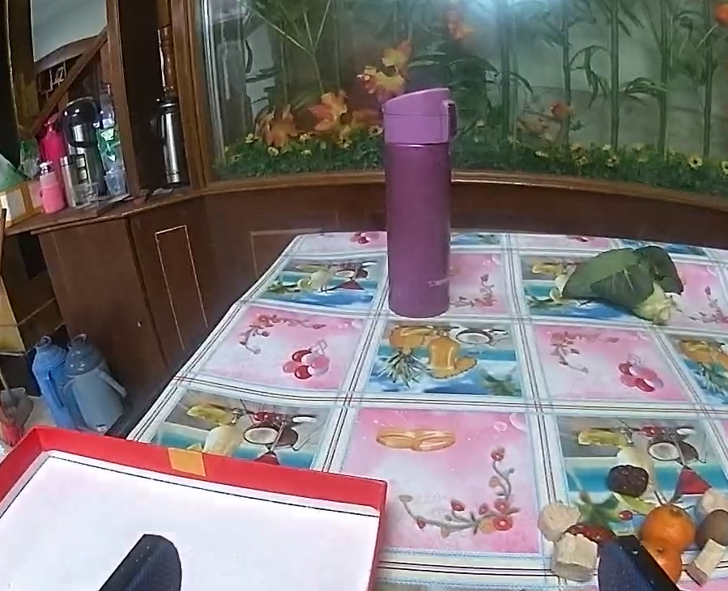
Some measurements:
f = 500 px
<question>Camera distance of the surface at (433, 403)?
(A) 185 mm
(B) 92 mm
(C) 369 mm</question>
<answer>C</answer>
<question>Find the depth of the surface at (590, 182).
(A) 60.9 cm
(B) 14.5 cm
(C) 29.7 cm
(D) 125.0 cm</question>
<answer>D</answer>
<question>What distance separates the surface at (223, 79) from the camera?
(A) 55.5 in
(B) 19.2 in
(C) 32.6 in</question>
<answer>A</answer>
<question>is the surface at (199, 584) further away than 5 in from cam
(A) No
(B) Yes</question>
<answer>B</answer>
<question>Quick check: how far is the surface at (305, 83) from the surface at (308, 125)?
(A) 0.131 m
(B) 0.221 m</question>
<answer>A</answer>
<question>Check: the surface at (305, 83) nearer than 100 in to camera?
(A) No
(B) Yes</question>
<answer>B</answer>
